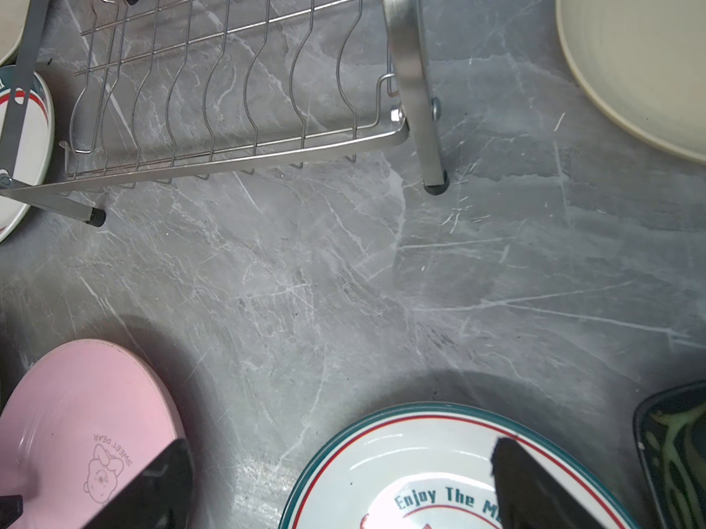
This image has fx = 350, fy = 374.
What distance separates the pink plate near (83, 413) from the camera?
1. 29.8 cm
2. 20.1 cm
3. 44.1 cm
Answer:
1
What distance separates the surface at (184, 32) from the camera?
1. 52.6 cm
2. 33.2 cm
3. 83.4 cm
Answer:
2
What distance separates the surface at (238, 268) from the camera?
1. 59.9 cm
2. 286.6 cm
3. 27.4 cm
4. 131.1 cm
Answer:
3
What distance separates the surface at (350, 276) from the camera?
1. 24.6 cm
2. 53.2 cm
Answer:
1
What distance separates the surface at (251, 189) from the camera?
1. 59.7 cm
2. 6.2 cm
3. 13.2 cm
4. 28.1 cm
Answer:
4
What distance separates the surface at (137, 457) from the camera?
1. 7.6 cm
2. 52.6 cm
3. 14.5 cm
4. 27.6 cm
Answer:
4
